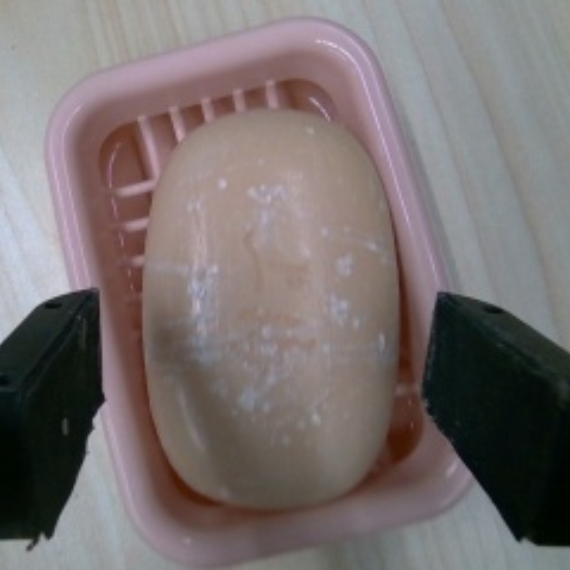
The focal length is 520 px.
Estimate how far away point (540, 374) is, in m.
0.067
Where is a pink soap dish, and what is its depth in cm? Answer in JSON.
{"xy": [295, 65], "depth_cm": 12.4}
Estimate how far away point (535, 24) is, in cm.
15.2
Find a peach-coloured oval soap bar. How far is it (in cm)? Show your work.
Pixel: (271, 269)
Edge pixels: (270, 112), (270, 507)
Apparent size = 507 - 112 = 395 px
True size ~ 8.6 cm
Depth = focal length * true size / apparent size = 520 * 8.6 / 395 = 11.3 cm
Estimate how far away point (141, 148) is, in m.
0.129
